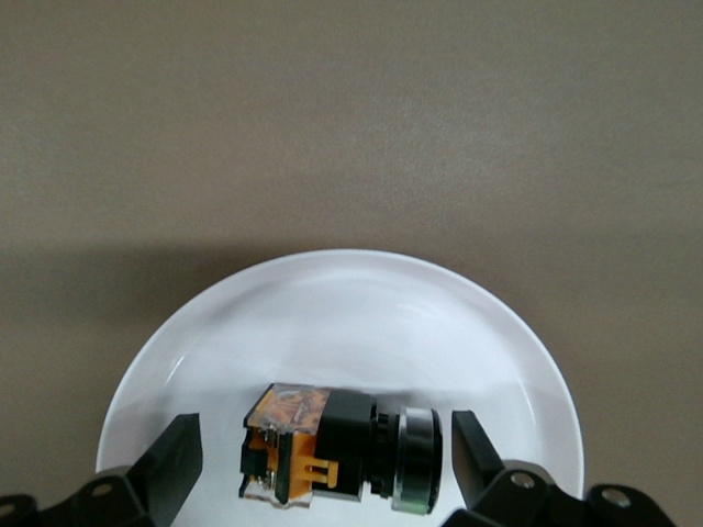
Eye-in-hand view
How far does the camera sit from the surface at 520,445? (Unit: centimetres)
Answer:
17.5 cm
Point to the orange switch, then give the depth in centimetres.
Answer:
341,445, 14.0 cm
